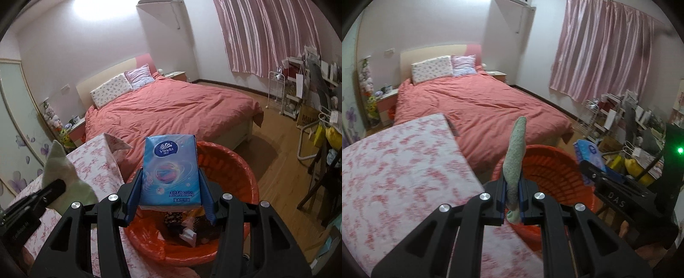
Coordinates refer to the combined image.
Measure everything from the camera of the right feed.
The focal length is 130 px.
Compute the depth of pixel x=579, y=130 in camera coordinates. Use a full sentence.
From the look of it, pixel x=579, y=130 is 1.991 m from the camera.
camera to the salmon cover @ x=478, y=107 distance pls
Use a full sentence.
The estimated depth of the salmon cover @ x=478, y=107 from the camera is 1.062 m.
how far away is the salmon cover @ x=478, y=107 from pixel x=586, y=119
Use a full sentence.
As the crow flies, pixel x=586, y=119 to the salmon cover @ x=478, y=107 is 1.859 m.
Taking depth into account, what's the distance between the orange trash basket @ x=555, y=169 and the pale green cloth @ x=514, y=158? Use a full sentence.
The actual distance between the orange trash basket @ x=555, y=169 and the pale green cloth @ x=514, y=158 is close to 0.347 m.
